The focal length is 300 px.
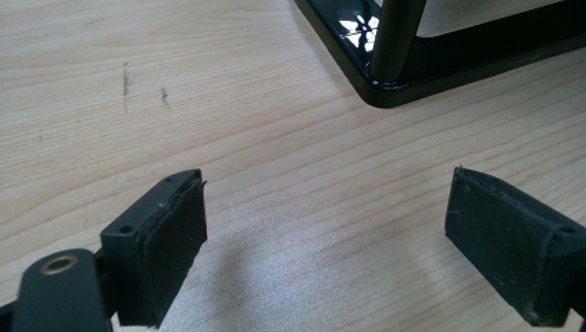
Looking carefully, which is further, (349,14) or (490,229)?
(349,14)

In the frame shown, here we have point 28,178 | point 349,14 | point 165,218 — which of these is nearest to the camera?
point 165,218

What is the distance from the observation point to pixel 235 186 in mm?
132

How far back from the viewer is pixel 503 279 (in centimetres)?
7.2

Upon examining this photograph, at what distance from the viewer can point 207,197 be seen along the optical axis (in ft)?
0.42

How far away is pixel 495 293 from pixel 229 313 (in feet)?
0.31

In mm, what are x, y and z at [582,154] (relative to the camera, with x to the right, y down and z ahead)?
(130, -5, 135)

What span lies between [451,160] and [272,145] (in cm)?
8.2

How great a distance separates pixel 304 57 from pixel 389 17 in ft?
0.21

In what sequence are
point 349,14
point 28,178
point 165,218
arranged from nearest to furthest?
point 165,218
point 28,178
point 349,14

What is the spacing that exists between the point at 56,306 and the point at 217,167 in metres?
0.09

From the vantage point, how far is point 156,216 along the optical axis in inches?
2.72

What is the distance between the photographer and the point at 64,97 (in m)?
0.17

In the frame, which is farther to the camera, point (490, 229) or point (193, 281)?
point (193, 281)

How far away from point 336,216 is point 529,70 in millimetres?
140

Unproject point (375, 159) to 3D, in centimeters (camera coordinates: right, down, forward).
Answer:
(3.7, -0.3, 13.7)

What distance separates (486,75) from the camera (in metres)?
0.16

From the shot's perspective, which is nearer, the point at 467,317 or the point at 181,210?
the point at 181,210

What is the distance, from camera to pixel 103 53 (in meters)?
0.19

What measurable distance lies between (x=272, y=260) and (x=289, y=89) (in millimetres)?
91

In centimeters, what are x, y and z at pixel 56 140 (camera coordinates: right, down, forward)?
(-11.9, -1.3, 15.0)

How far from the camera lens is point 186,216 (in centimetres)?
8.2

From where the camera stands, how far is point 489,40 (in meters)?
0.16
